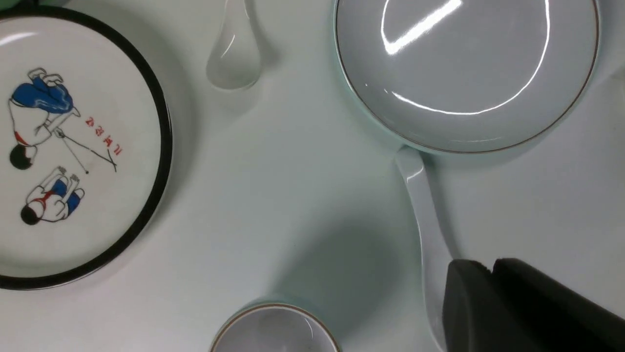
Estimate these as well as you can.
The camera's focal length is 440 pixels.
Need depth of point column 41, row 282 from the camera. roughly 0.288 metres
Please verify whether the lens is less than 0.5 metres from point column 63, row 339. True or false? true
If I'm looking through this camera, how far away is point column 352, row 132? roughly 0.314 metres
